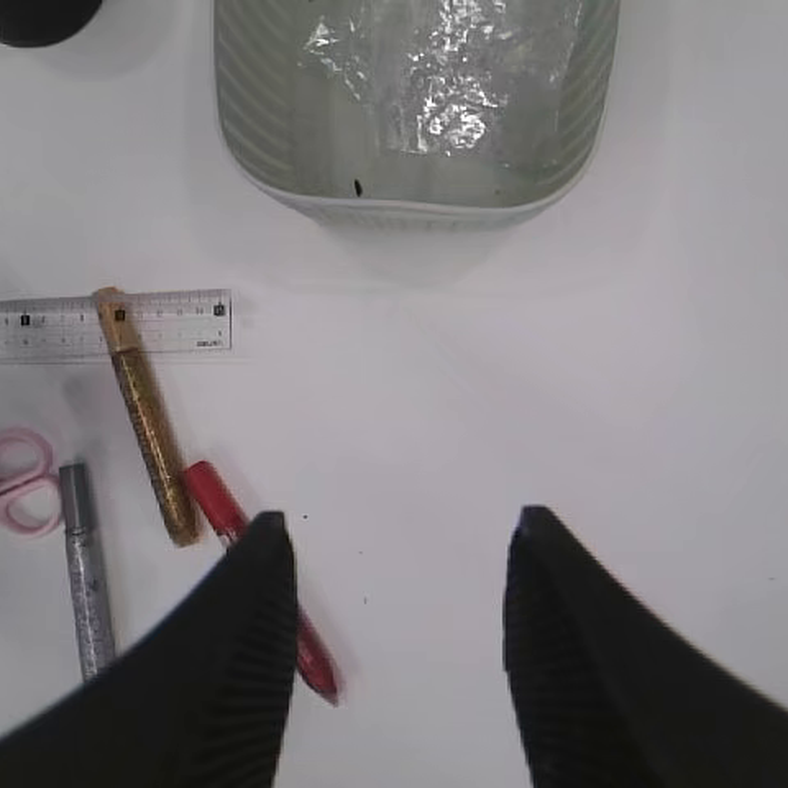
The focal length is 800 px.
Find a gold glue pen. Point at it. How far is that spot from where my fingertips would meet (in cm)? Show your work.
Where the fingertips would meet: pixel (396, 532), depth: about 12.1 cm
Gold glue pen: pixel (140, 389), depth: about 38.5 cm
Forward = object depth - fingertip depth = 38.5 - 12.1 = 26.4 cm
Right of the fingertips: about -12.5 cm
Down from the fingertips: about -1.3 cm
Straight-line distance = sqrt(forward^2 + right^2 + down^2) = sqrt(26.4^2 + (-12.5)^2 + (-1.3)^2) = 29.2 cm
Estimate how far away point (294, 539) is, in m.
0.393
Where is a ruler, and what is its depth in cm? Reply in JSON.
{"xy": [187, 324], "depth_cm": 39.9}
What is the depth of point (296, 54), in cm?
39.6
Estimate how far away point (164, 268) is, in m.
0.403
